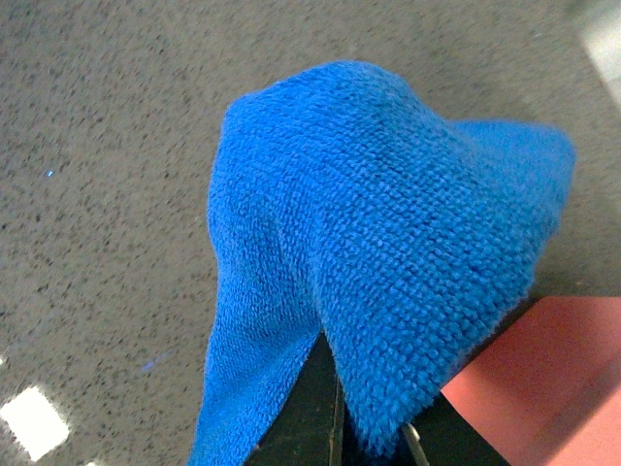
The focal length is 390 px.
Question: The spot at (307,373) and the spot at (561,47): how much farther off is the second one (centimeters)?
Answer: 25.1cm.

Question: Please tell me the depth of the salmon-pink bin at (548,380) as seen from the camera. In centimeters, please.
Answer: 19.2cm.

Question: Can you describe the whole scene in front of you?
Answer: A bright blue cloth is bunched up in the middle of the view, with dark gripper parts at the bottom edge next to it. Beneath it is a speckled grey-brown surface with some bright glare at the lower left. A salmon-pink object with straight edges sits at the lower right.

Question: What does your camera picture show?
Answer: It shows a blue cloth at your gripper above a speckled dark surface, with a salmon-pink object off to the right.

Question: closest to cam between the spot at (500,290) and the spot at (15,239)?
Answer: The spot at (500,290).

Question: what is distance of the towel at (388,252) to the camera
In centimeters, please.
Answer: 6.7cm.

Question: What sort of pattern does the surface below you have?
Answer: It is covered in small, light speckles on a darker grey-brown background.

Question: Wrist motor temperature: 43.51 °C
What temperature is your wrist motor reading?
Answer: My wrist motor is reading 43.51 °C.

